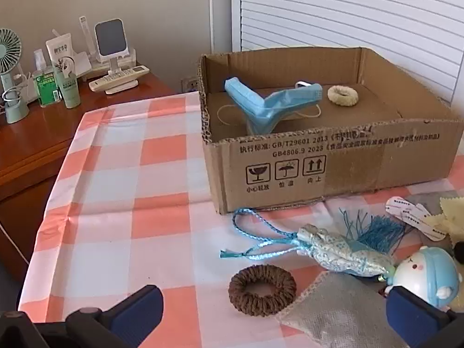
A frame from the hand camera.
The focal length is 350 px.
1. If this photo were printed on thin paper and viewed from the printed side, on which side would the cream scrunchie at (341, 95) be: right or left?
right
2. With 12 o'clock as straight ahead, which is closer to the direction of the cream scrunchie at (341, 95) for a viewer in front of the camera looking back at it: 3 o'clock or 9 o'clock?
9 o'clock
3. If the centre marker had to be moved to sit on the cardboard box at (398, 137), should the marker go right or left?
right
4. For which would a laser rangefinder at the camera measure a longer light flight time: the cream scrunchie at (341, 95) or the brown scrunchie at (254, 304)?
the cream scrunchie
5. Which way should the gripper drift, left or right, to steer clear of the cardboard box at (398, 137)?
left
